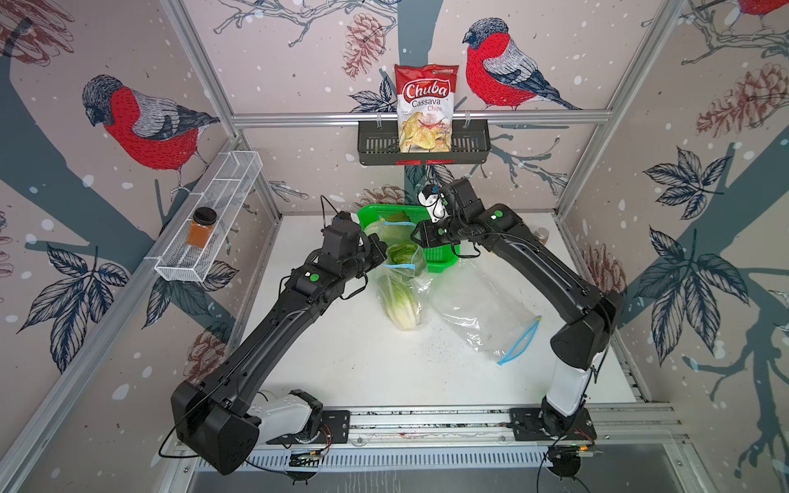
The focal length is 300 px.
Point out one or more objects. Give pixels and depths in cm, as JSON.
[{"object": "small clear spice bottle", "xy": [542, 234], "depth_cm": 101.6}, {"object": "aluminium rail", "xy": [484, 425], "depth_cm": 76.2}]
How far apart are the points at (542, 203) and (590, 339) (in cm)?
90.6
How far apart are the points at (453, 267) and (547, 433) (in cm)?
49.8
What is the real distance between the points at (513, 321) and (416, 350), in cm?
30.8
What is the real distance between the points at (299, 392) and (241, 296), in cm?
50.9
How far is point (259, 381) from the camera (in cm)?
43.2
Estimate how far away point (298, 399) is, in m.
0.66
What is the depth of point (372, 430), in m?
0.75
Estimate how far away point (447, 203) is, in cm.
61.3
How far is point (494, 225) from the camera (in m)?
0.54
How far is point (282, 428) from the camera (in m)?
0.56
